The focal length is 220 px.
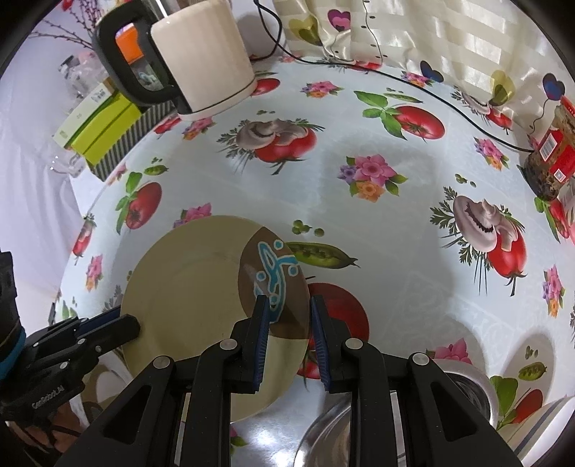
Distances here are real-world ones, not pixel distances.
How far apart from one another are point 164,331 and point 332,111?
28.2 centimetres

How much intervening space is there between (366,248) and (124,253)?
255mm

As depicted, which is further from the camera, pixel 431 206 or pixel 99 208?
pixel 99 208

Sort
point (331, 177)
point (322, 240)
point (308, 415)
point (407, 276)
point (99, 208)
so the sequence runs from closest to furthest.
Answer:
point (308, 415) → point (407, 276) → point (322, 240) → point (331, 177) → point (99, 208)

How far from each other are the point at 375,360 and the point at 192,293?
127 millimetres

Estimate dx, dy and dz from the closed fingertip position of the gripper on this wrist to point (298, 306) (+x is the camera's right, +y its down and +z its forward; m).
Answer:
(0.005, -0.002, -0.009)

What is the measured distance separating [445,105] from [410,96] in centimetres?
5.5

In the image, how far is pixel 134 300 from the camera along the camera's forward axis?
14.2 cm

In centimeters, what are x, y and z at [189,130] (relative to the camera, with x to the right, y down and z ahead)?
(-14.5, -17.0, 27.4)

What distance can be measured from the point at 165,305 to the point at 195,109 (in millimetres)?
276

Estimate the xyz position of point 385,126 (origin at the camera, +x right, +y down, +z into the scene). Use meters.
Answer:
(0.109, -0.130, 0.202)

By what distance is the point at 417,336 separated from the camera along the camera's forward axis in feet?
0.407

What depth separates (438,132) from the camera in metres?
0.187

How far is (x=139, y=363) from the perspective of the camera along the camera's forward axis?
0.399ft

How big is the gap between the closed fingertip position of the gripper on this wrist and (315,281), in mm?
34

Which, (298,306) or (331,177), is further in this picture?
(331,177)

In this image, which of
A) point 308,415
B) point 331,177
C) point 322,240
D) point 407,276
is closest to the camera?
point 308,415

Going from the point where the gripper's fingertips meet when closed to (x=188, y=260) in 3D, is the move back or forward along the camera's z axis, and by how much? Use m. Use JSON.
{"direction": "forward", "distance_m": 0.023}

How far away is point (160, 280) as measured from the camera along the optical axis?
0.150m

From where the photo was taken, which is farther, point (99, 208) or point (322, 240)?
point (99, 208)

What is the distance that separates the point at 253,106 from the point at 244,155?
0.107 metres

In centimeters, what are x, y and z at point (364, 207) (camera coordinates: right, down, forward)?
(6.3, -3.0, 16.9)

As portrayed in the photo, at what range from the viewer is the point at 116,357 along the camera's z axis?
0.151 metres

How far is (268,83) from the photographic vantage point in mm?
290

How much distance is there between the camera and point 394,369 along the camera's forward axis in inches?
2.54

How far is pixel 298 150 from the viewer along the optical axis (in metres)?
0.208

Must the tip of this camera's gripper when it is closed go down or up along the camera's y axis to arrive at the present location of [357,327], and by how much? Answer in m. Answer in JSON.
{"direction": "down", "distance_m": 0.020}
